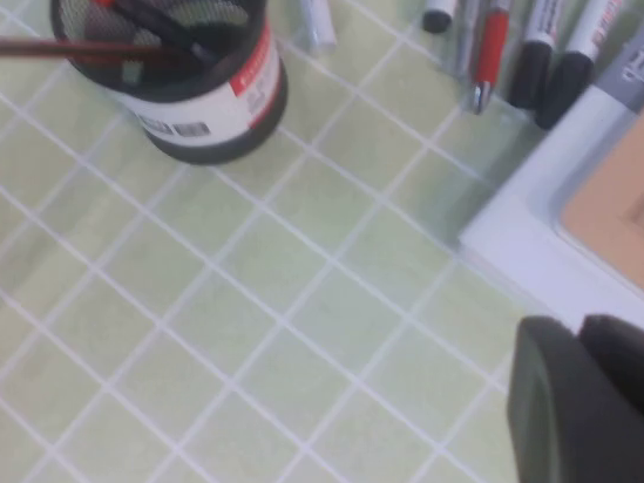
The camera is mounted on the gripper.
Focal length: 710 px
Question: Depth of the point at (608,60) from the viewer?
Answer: around 14.5 inches

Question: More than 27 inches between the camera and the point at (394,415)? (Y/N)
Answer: N

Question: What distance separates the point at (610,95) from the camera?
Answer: around 13.5 inches

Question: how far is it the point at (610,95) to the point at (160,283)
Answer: around 9.4 inches

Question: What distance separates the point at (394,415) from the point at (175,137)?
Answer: around 6.7 inches

